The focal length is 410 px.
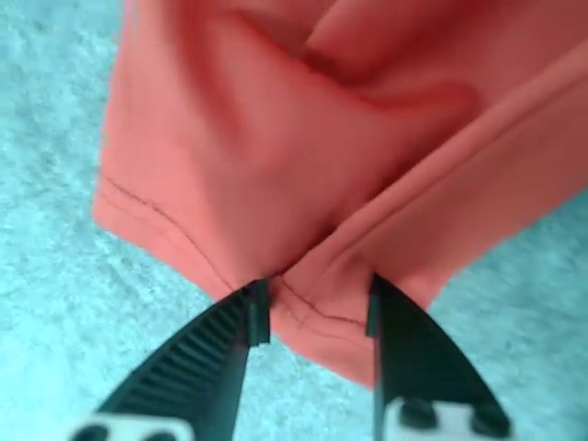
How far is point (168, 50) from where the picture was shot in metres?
0.11

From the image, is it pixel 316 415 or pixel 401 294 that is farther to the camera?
pixel 316 415

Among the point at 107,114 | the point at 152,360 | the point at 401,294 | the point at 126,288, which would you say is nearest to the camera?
the point at 152,360

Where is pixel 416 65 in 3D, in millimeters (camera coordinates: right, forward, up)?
(33, 109, 41)

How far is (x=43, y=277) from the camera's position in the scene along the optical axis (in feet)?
0.55

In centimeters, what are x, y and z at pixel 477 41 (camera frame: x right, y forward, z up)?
(4.7, 10.5, 4.5)

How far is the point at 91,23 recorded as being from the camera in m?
0.13

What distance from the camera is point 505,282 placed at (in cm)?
13.1

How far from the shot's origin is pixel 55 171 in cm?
15.2

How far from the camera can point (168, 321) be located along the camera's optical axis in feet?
0.53

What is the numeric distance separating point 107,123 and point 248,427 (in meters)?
0.13

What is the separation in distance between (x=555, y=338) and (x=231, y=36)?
0.437 ft

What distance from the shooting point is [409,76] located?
0.11 meters

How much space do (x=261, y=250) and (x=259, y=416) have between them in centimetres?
7.7

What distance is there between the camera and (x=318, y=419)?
15.9 cm

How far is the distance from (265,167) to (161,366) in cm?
5.9

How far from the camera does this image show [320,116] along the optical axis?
11.4cm

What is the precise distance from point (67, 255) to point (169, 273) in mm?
43

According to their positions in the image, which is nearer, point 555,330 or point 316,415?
point 555,330

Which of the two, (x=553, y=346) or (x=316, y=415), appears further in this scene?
(x=316, y=415)

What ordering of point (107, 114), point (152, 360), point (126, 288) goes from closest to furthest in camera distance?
point (152, 360), point (107, 114), point (126, 288)

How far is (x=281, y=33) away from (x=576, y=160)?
8.5cm

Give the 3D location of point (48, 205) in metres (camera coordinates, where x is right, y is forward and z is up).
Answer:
(-0.092, 0.157, 0.006)
